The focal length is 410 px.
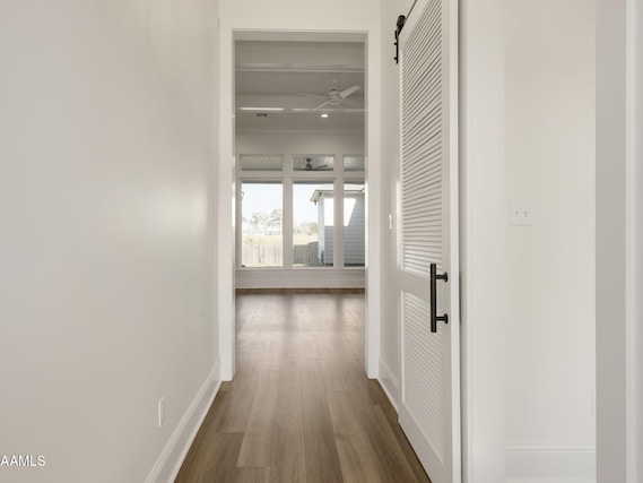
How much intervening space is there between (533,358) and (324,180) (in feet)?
25.3

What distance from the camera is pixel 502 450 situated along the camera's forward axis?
5.37 ft

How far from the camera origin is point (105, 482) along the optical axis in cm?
124

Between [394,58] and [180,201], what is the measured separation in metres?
1.69

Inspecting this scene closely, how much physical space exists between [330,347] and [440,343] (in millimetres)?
2547

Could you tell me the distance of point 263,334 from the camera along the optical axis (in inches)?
193

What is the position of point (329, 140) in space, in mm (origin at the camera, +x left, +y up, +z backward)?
(-171, 2270, -9170)

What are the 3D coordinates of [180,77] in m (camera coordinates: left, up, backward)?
(0.76, 0.88, -2.14)

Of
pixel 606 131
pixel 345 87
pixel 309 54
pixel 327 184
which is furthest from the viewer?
pixel 327 184

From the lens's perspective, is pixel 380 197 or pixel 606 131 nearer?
pixel 606 131

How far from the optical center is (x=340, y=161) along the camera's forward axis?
9219 millimetres

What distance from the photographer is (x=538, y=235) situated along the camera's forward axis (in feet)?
6.46

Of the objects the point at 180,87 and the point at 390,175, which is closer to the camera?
the point at 180,87

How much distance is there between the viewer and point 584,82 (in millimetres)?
1992

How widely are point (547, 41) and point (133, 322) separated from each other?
7.33ft

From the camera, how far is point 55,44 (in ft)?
3.20

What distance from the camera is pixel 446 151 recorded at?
1.71 metres

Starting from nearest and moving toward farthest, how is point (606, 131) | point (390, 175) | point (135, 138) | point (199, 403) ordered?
1. point (606, 131)
2. point (135, 138)
3. point (199, 403)
4. point (390, 175)

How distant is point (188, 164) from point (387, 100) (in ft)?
5.36

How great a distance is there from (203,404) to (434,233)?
5.97ft

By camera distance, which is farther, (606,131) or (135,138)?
(135,138)

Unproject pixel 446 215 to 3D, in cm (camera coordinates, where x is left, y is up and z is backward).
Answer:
(-52, 11, -172)

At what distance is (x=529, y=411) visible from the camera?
6.54 ft
